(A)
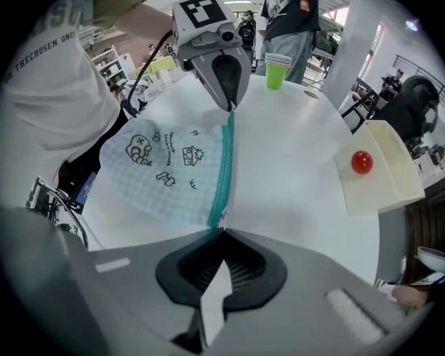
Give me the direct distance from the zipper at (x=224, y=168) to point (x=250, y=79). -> 15.9 inches.
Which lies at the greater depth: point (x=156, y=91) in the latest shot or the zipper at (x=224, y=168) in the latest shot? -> Point (x=156, y=91) in the latest shot.
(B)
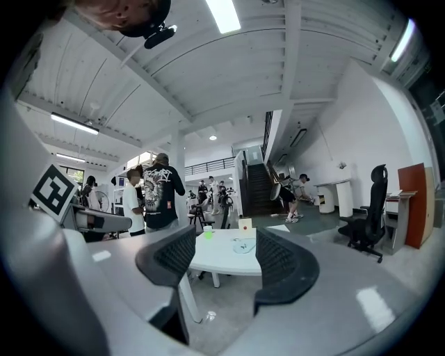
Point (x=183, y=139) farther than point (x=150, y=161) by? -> 27.3 inches.
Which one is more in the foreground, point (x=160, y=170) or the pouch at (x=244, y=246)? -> The pouch at (x=244, y=246).
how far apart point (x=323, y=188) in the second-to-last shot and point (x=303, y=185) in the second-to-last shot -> 1.5 inches.
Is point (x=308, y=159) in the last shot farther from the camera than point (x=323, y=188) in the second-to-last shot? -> Yes.
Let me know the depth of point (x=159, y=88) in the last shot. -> 46.9 inches.
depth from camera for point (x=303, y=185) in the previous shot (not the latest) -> 5.0 inches.
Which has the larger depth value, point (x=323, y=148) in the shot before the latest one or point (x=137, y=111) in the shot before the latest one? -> Point (x=137, y=111) in the shot before the latest one.
